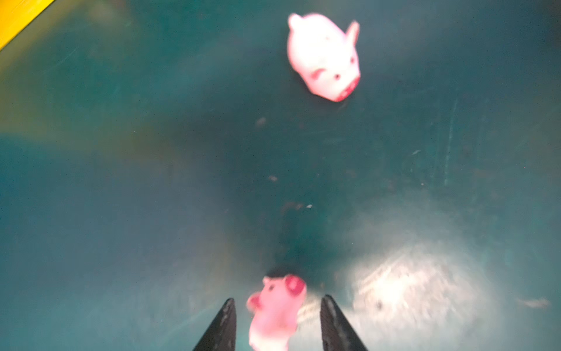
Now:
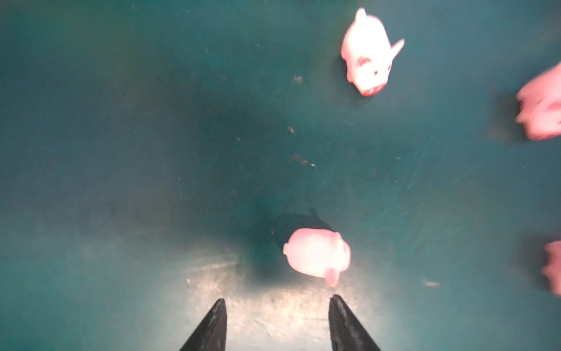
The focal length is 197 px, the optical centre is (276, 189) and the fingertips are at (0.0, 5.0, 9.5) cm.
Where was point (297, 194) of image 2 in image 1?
[304, 245]
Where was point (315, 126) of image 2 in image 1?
[296, 162]
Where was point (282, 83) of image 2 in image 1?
[246, 134]
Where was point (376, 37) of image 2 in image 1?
[323, 34]
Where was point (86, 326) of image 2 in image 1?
out of view
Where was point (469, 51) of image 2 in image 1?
out of view
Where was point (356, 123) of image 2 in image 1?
[343, 136]
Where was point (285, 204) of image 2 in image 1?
[295, 259]
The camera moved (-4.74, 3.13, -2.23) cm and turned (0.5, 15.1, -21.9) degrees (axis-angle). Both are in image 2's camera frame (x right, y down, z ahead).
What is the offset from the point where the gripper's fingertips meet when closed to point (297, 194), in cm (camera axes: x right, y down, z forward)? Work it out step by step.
Match in image 1: (304, 245)
Lens distortion: small
Corrected for the turn = (304, 245) rotated by (-0.5, -15.1, 21.9) degrees = (229, 244)
Shift in x = 229 - 297 = -68 px
Pixels from centre = 229 - 276 = -47 px
Depth = (focal length * move right - pixels from centre * move ahead) / shift = (197 * (-4.74) - (-47) * (-2.23)) / (-68) = (-933.78 - 104.81) / (-68) = -1038.59 / (-68) = 15.3 cm
Right of the camera = (x - centre x) * depth / focal length = (297 - 276) * 15.3 / 197 = 1.6 cm
Down from the camera = (y - centre y) * depth / focal length = (194 - 189) * 15.3 / 197 = 0.4 cm
From the fingertips = (right, down, depth) - fingertips = (1.6, 0.4, 15.3) - (0.0, 5.0, 9.5) = (1.6, -4.6, 5.8) cm
If I closed now, would that point be between the fingertips? no
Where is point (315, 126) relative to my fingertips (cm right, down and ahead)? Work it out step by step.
Match in image 1: (296, 162)
Lens distortion: small
Corrected for the turn = (296, 162) rotated by (-0.5, -15.1, 21.9) degrees = (253, 163)
Shift in x = 253 - 315 = -62 px
Pixels from centre = 253 - 276 = -23 px
Depth = (focal length * move right - pixels from centre * move ahead) / shift = (197 * (-4.74) - (-23) * (-2.23)) / (-62) = (-933.78 - 51.29) / (-62) = -985.07 / (-62) = 15.9 cm
Right of the camera: about 3.1 cm
Down from the camera: about -4.8 cm
From the fingertips = (right, down, depth) - fingertips = (3.1, -4.8, 15.9) - (0.0, 5.0, 9.5) = (3.1, -9.8, 6.4) cm
If I closed now, would that point be between the fingertips? no
